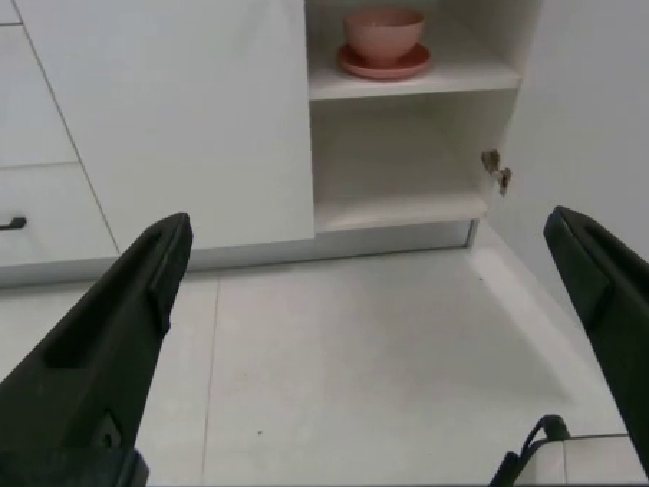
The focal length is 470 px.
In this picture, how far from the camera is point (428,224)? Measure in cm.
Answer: 101.7 cm
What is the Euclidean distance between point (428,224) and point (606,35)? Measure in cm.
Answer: 48.9 cm
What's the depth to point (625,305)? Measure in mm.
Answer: 94 mm
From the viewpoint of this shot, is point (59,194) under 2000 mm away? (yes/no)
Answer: Yes
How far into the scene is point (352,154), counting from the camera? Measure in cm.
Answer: 111.6 cm
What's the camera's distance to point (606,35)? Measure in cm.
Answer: 61.9 cm
